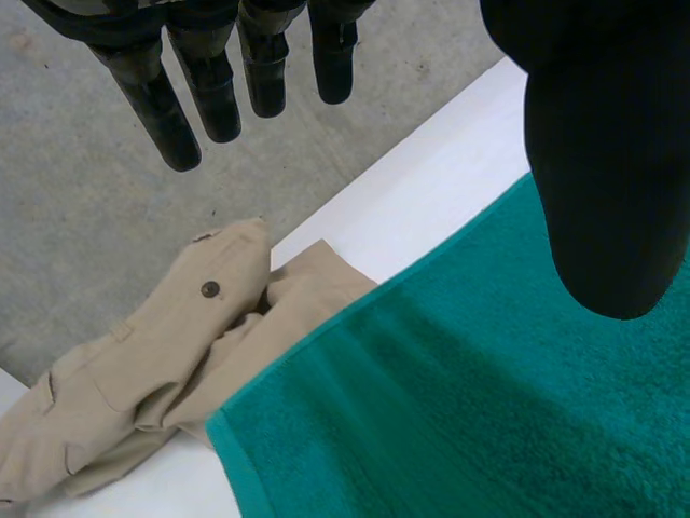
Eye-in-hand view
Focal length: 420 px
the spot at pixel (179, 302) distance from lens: 363 mm.
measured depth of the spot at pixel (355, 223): 518 mm.
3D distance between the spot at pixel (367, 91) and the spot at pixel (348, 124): 62 mm.
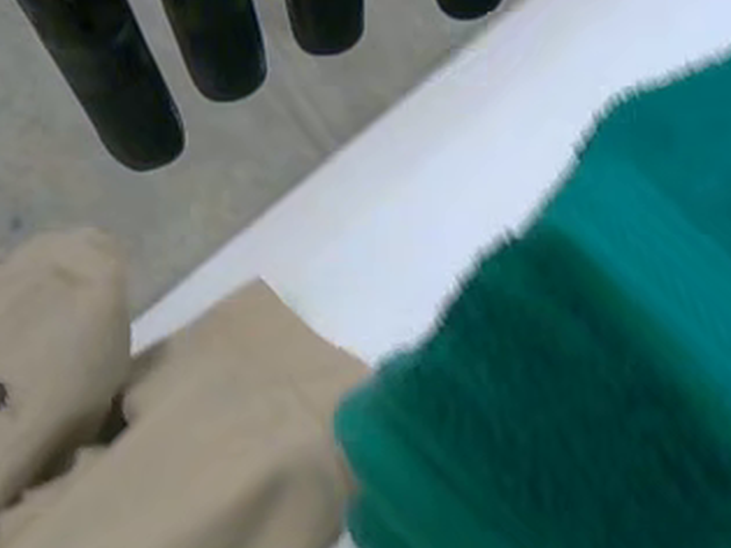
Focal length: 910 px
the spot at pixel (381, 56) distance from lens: 720 mm.
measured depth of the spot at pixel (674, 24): 474 mm.
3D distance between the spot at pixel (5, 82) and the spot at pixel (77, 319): 303 mm.
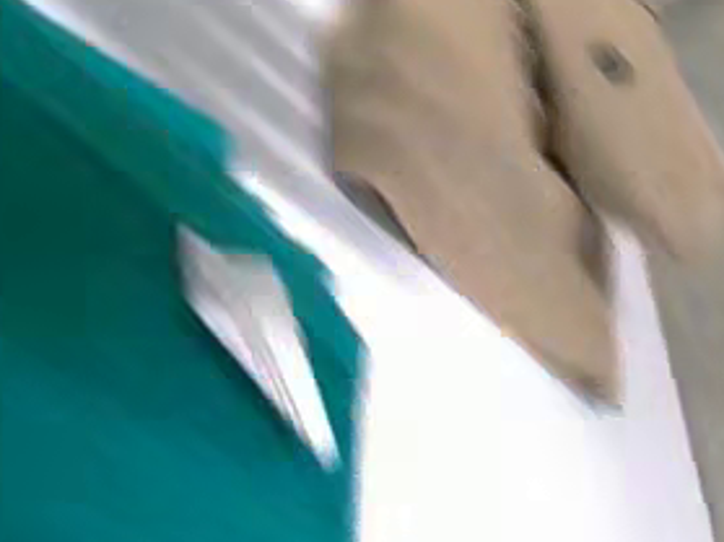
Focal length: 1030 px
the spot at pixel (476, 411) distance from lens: 390 mm.
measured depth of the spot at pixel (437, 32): 385 mm.
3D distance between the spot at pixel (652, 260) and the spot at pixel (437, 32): 441 mm.
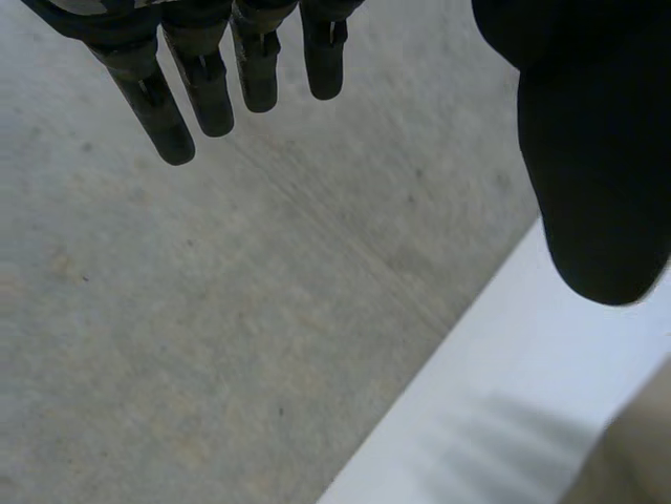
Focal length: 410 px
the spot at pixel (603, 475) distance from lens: 204 mm.
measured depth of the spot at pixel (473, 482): 278 mm.
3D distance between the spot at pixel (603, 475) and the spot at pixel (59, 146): 597 mm.
